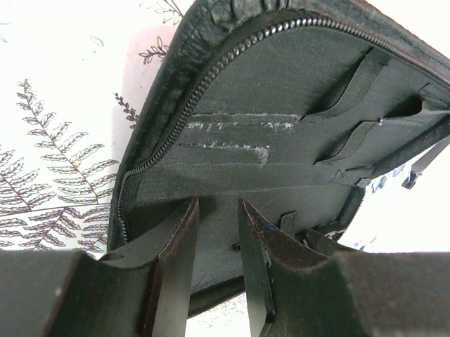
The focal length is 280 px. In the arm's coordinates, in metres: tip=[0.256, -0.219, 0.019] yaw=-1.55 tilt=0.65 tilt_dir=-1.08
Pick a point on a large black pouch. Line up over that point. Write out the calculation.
Large black pouch: at (283, 103)
Going straight down, the gripper lands at: (212, 199)
Offset right in the picture ≈ 0.029 m
Offset up in the picture ≈ 0.054 m
Picture right, in the arm's axes = (cos(yaw), sin(yaw)) = (cos(-1.55), sin(-1.55)) = (0.021, -1.000)
Picture up, in the arm's axes = (-sin(yaw), cos(yaw)) = (1.000, 0.021)
Move = offset right * picture right + offset up * picture up = 0.029 * (0.021, -1.000) + 0.054 * (1.000, 0.021) = (0.055, -0.028) m
Target = tip + move = (0.256, -0.219) + (0.055, -0.028) = (0.311, -0.247) m
Length of the move = sqrt(0.055^2 + (-0.028)^2) = 0.062 m
Lined up to begin with (within 0.02 m)? 0.062 >= 0.02, so no
